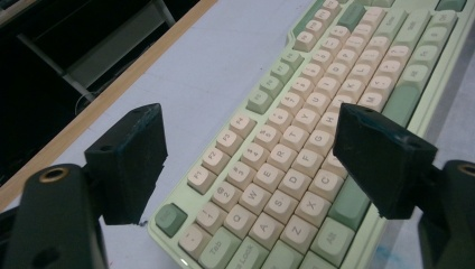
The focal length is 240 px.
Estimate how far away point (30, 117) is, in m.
1.353
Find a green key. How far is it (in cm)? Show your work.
Position in the image: (170, 216)
Edges: (159, 210), (180, 227)
Span in the image = √((180 - 159)² + (227 - 210)²) = 27 px
Actual span ≈ 2.0 cm
Distance = focal length · actual span / span in the image = 240 · 2.0 / 27 = 17.8 cm
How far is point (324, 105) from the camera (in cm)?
19.7
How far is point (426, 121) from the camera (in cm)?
17.0
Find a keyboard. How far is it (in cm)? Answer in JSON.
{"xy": [266, 207], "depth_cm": 16.5}
